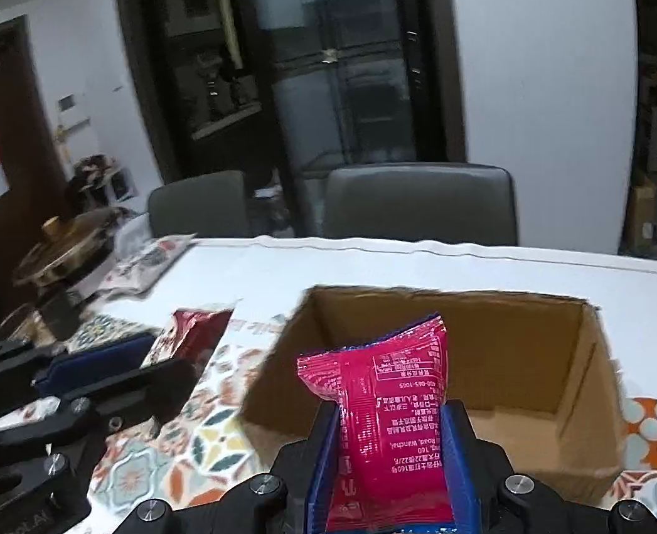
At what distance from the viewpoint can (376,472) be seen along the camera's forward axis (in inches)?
4.19

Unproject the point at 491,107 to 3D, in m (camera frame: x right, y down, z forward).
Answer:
(0.519, -0.549, 1.137)

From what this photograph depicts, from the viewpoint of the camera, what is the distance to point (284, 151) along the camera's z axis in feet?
5.559

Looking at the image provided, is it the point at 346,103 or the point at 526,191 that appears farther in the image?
the point at 346,103

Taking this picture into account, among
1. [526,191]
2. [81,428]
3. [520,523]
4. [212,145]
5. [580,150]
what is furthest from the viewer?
[212,145]

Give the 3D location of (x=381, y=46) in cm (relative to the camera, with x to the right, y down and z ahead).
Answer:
(16.3, -83.1, 127.2)

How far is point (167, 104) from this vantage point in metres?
1.858

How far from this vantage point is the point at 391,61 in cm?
128.9

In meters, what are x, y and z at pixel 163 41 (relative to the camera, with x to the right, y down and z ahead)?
(-0.947, -1.241, 1.724)

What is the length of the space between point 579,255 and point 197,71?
295.8 cm

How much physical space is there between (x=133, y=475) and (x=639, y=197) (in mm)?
1571

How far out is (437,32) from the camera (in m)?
1.069

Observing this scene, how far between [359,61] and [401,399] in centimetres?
148.6

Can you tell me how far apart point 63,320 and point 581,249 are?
163.9cm

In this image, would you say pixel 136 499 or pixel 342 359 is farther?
pixel 136 499

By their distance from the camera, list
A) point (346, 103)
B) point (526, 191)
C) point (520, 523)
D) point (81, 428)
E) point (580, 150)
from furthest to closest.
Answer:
point (346, 103)
point (526, 191)
point (580, 150)
point (81, 428)
point (520, 523)

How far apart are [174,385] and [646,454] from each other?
0.394 m

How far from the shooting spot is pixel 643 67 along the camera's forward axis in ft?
7.605

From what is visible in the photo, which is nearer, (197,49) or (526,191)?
(526,191)

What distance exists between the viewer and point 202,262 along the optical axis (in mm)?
793

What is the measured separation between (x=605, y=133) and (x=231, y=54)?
3070mm

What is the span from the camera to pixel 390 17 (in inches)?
47.03

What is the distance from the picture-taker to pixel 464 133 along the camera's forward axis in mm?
1235
